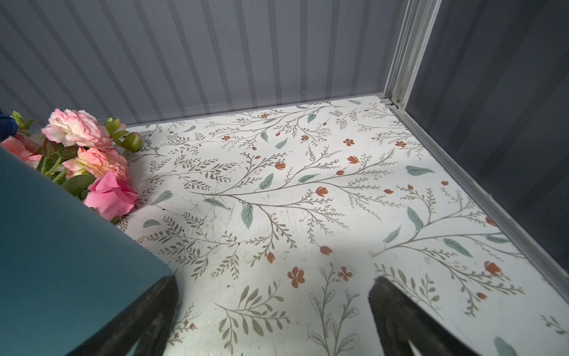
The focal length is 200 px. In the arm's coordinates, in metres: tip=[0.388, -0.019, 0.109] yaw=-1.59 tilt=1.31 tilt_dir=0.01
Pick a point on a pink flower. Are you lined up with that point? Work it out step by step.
Pink flower: pixel (72, 128)
Going straight down, the gripper lands at: (286, 340)
Offset right in the picture: about -0.250 m
Offset up in the picture: about 0.174 m
Picture right, in the arm's axes = (cos(yaw), sin(yaw)) = (cos(-1.59), sin(-1.59)) = (-0.019, -1.000)
Picture up, in the arm's axes = (-sin(yaw), cos(yaw)) = (1.000, -0.019)
Move = offset right * picture right + offset up * picture up = -0.250 * (-0.019, -1.000) + 0.174 * (1.000, -0.019) = (0.179, 0.247) m
Target = tip + move = (0.388, -0.019) + (0.179, 0.247) = (0.567, 0.228) m
Distance to move = sqrt(0.179^2 + 0.247^2) = 0.305 m
Lined up (within 0.02 m)? 0.305 >= 0.02, so no
